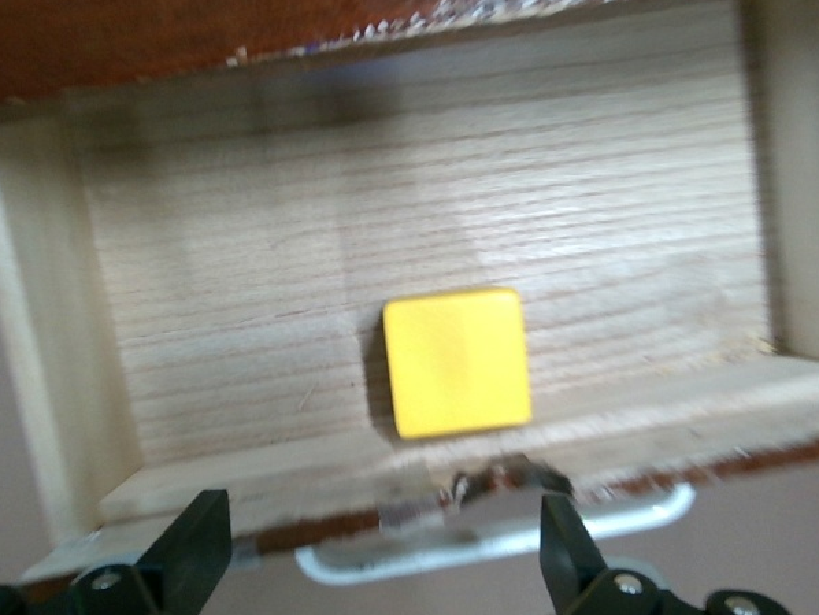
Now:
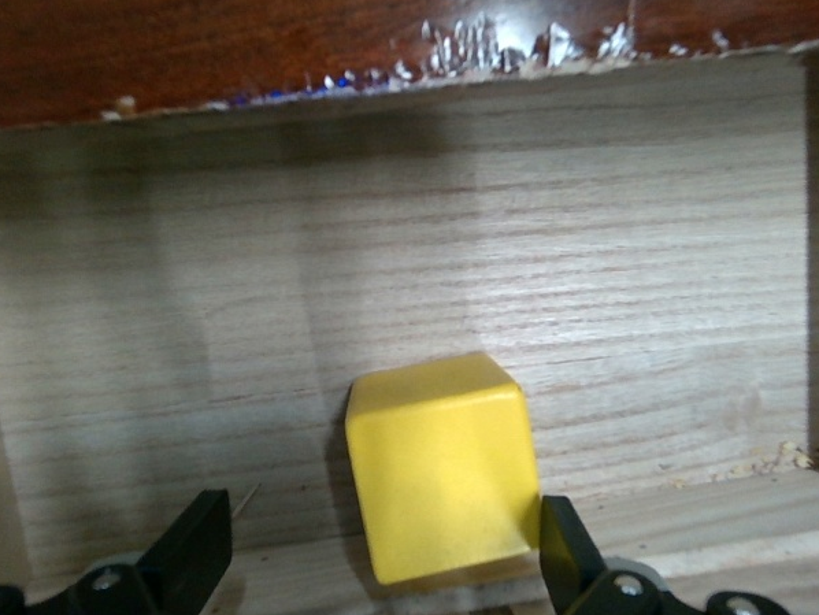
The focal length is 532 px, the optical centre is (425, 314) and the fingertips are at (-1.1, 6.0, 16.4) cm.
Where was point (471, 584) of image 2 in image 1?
[490, 436]
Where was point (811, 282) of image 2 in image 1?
[759, 197]
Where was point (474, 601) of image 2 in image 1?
[493, 449]
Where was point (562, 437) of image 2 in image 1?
[560, 335]
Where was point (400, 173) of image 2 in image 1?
[417, 127]
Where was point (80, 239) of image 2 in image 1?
[173, 192]
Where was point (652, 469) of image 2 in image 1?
[638, 359]
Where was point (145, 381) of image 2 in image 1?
[226, 302]
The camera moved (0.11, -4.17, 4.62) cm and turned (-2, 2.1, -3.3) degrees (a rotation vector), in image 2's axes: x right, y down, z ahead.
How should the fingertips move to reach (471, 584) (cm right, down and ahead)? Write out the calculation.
Match in image 1: (490, 436)
Lens distortion: small
With the camera's turn undone = (490, 436) rotated by (2, -2.1, 3.3) degrees = (463, 419)
Parallax in y = 419 - 584 = -165 px
Pixels from centre = 419 - 314 = 105 px
Depth = (focal length * move down - pixels from centre * move ahead) / parallax = (532 * (-4.17) - 105 * 4.62) / (-165) = (-2218.44 - 485.1) / (-165) = -2703.54 / (-165) = 16.4 cm
Right of the camera = (x - centre x) * depth / focal length = (471 - 425) * 16.4 / 532 = 1.4 cm
Down from the camera = (y - centre y) * depth / focal length = (584 - 314) * 16.4 / 532 = 8.3 cm
Offset = (right, down, depth) - fingertips = (1.4, 8.3, 16.4) - (-1.1, 6.0, 16.4) = (2.5, 2.3, 0.0) cm
Between the fingers? no
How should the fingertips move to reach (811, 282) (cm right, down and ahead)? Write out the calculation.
Match in image 1: (759, 197)
Lens distortion: small
With the camera's turn undone = (759, 197) rotated by (2, -2.1, 3.3) degrees = (741, 199)
Parallax in y = 199 - 282 = -83 px
Pixels from centre = 199 - 314 = -115 px
Depth = (focal length * move down - pixels from centre * move ahead) / parallax = (532 * (-4.17) - (-115) * 4.62) / (-83) = (-2218.44 - (-531.3)) / (-83) = -1687.14 / (-83) = 20.3 cm
Right of the camera ~ 14.9 cm
Down from the camera ~ -1.2 cm
Offset = (right, down, depth) - fingertips = (14.9, -1.2, 20.3) - (-1.1, 6.0, 16.4) = (16.0, -7.2, 3.9) cm
Between the fingers? no
